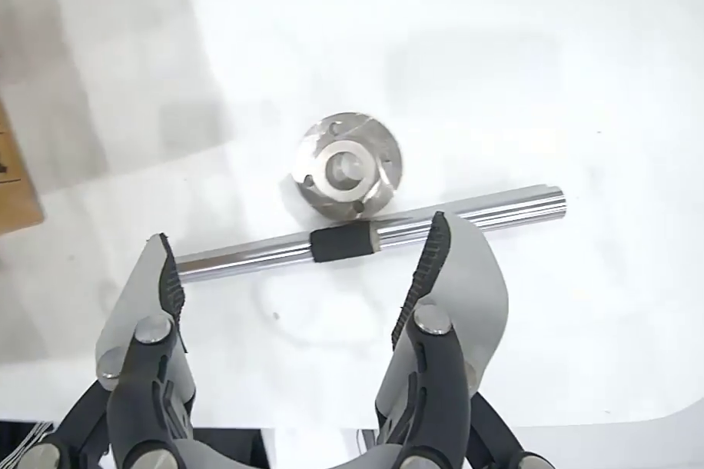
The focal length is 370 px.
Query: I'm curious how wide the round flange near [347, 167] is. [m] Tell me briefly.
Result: To fit around the round flange near [347, 167], the fingers should spread 0.057 meters.
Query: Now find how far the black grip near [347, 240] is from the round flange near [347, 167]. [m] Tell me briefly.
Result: Between the round flange near [347, 167] and the black grip near [347, 240], the distance is 0.038 meters.
